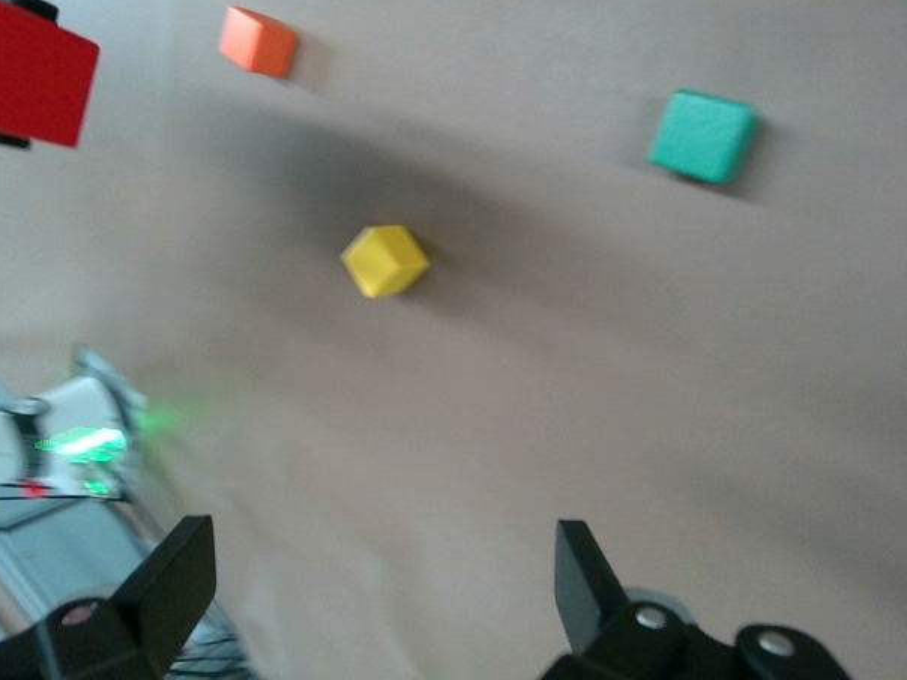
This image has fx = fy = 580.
Q: gripper pushed 0.2 m where it points... still short of the red block near (15, 63)? Reply YES or NO.
A: NO
Q: what correction lines the end effector up with the red block near (15, 63)? horizontal and vertical
No need to be exact.
A: left 0.17 m, up 0.16 m
